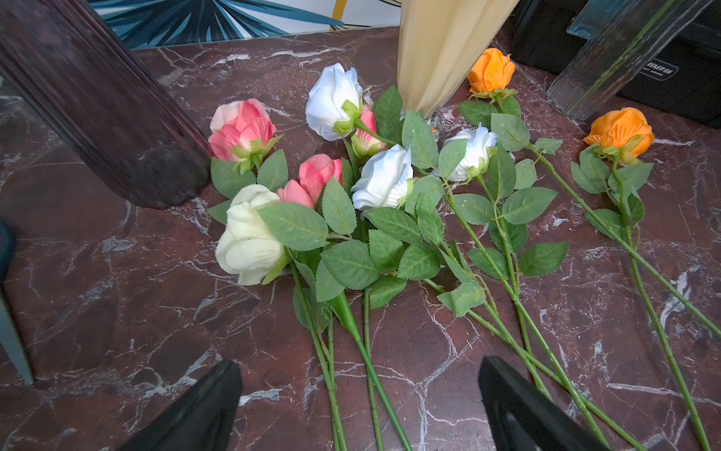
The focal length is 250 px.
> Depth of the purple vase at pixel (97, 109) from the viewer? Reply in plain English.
About 18.6 centimeters from the camera.
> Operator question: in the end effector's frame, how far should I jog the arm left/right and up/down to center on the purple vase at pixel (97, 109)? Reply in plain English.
You'd move 19.5 centimeters to the left and 7.5 centimeters up.
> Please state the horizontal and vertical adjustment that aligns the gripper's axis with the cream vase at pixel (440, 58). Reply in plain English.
The in-plane displacement from the gripper axis to the cream vase at pixel (440, 58) amounts to 7.5 centimeters to the right and 11.1 centimeters up.
